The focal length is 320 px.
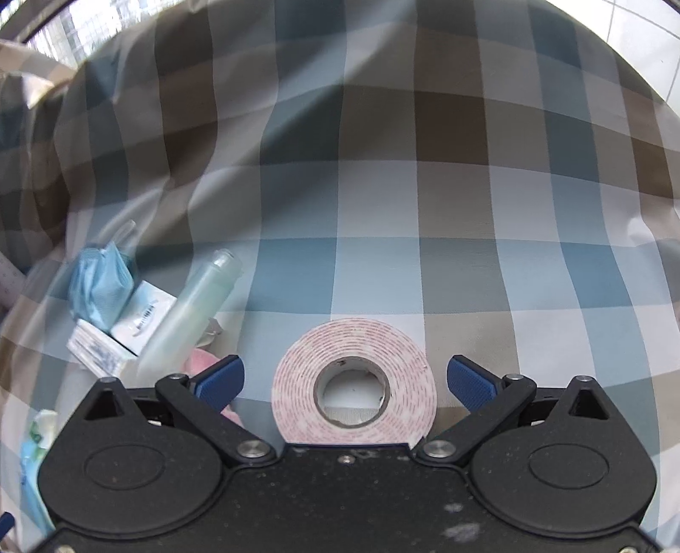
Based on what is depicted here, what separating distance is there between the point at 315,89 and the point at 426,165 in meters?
0.106

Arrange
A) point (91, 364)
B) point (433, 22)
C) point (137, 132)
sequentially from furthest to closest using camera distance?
point (137, 132) → point (433, 22) → point (91, 364)

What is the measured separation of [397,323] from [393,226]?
3.01 inches

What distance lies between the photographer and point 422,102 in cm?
22.2

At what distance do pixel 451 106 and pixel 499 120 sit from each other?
4.4cm

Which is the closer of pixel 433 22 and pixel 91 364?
pixel 91 364

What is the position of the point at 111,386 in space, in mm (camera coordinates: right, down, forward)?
(-74, 33, 76)

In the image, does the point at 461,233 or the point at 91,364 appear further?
the point at 461,233

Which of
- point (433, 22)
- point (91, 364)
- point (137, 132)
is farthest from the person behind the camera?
point (137, 132)

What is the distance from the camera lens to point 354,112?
219 mm

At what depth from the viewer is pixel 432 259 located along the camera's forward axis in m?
0.225

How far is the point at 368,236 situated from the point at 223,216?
0.116m

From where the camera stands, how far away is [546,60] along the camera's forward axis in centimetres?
20.1

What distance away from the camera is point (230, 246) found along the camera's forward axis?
24.5 cm

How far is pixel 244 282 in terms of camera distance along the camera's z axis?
0.230 metres

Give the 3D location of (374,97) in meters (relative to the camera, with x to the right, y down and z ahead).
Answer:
(0.022, -0.142, 0.216)

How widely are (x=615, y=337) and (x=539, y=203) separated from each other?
5.00 inches

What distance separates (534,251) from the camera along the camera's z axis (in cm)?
21.9

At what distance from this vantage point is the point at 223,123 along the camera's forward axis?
0.797 feet

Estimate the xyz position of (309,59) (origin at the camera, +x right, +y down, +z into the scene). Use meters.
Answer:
(-0.031, -0.183, 0.214)

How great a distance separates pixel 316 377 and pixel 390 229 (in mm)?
124

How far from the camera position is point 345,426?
0.155 metres
